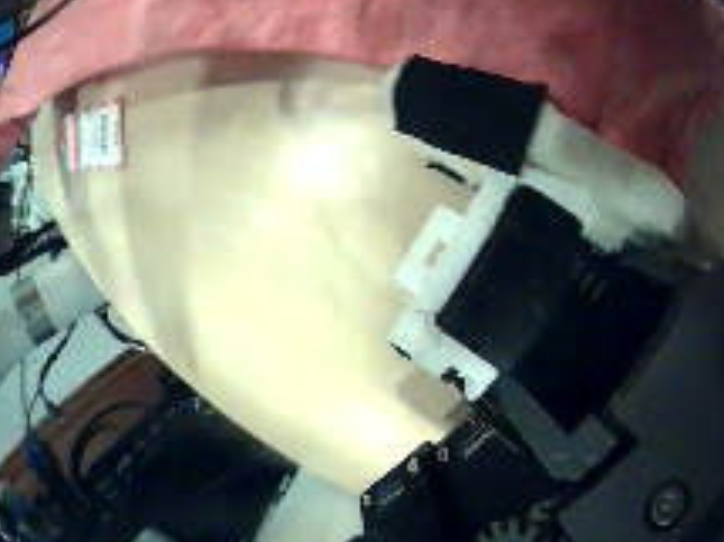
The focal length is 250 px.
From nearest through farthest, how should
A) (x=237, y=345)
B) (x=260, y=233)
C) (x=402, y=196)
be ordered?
(x=402, y=196)
(x=260, y=233)
(x=237, y=345)

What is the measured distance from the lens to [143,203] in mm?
101

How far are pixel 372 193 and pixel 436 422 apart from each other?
9.1 cm

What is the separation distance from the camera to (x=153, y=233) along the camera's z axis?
0.352ft

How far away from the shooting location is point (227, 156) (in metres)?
0.072

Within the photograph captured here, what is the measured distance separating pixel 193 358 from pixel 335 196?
0.161m

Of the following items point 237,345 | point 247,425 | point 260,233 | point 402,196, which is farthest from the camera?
point 247,425

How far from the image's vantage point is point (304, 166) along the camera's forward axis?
66 mm

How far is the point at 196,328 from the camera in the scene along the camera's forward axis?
12.8 cm

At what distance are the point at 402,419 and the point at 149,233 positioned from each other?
155 millimetres

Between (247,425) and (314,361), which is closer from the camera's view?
(314,361)

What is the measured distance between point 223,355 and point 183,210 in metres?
0.083

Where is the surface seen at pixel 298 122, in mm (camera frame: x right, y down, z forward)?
(-17, -40, 61)

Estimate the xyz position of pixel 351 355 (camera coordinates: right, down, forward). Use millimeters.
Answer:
(-4, 31, 91)

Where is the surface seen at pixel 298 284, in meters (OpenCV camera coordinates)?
(-0.022, 0.005, 0.085)

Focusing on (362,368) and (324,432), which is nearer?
(362,368)

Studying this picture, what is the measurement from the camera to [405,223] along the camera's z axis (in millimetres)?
63

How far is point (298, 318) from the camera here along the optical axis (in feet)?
0.301

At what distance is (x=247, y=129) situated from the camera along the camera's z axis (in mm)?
66

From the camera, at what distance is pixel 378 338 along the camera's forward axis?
0.271ft

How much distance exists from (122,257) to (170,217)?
0.094m

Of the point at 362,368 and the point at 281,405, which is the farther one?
the point at 281,405

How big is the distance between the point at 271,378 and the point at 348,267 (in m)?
0.084
